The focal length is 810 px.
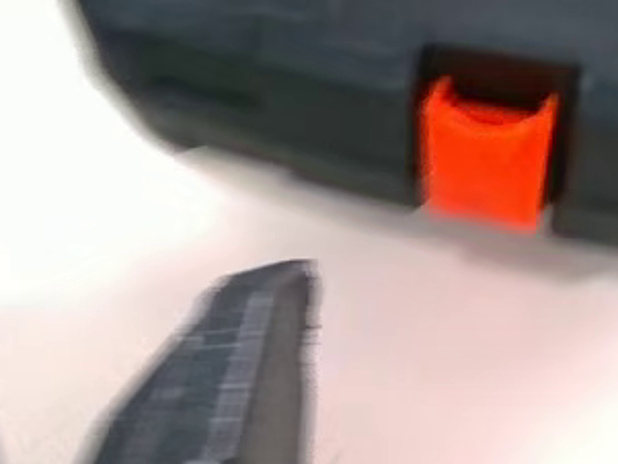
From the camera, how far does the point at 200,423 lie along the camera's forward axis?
0.219 feet

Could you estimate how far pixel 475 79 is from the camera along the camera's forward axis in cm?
16.4

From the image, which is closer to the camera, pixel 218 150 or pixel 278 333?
pixel 278 333

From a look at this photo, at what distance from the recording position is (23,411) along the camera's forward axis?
199 millimetres

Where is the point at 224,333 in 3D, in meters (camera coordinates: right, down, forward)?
(-0.008, 0.009, 0.077)

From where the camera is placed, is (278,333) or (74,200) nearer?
(278,333)

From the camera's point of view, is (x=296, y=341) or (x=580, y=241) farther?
(x=580, y=241)

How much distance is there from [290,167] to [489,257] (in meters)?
0.054

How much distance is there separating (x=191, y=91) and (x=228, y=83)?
15 millimetres

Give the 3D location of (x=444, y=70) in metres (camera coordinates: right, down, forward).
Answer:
(0.028, -0.033, 0.165)

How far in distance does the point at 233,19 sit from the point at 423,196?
57 mm

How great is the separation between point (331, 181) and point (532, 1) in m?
0.064

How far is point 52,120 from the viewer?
24.7 cm

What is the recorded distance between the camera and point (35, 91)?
255 mm

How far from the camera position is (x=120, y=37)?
0.197m

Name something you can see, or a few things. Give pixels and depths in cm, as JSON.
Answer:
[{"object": "small orange latch", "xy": [489, 152], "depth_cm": 16.1}]

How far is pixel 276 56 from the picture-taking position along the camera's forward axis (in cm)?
17.6

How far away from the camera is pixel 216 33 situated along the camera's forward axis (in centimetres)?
18.2
